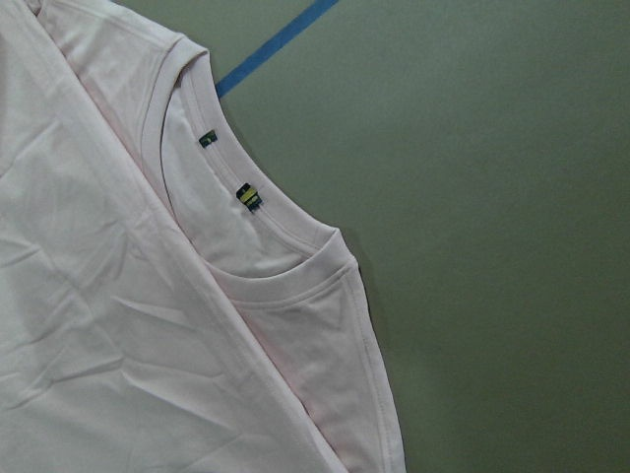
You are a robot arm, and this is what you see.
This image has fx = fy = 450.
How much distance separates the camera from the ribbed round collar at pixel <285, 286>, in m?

I'd say 0.282 meters.

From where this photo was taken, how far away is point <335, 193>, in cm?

Close to 27.3 centimeters.

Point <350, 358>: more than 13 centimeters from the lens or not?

yes

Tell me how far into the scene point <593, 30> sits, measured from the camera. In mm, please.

Around 228 millimeters.

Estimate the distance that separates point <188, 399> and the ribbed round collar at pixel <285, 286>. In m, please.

Approximately 0.107 meters.

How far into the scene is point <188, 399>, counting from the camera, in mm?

About 306 millimeters.

